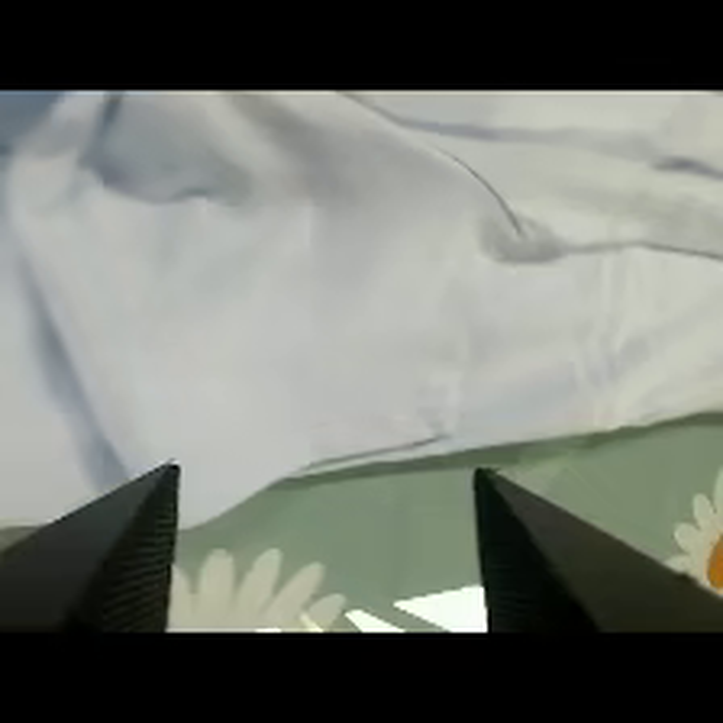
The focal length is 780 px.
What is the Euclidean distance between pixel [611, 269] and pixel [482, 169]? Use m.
0.090 m.
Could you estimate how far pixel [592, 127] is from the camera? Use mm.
331 mm.
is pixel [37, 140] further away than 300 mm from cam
No.
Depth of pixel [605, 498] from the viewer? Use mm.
385 mm.
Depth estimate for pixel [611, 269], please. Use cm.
35.6 cm.
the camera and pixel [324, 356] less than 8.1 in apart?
No.
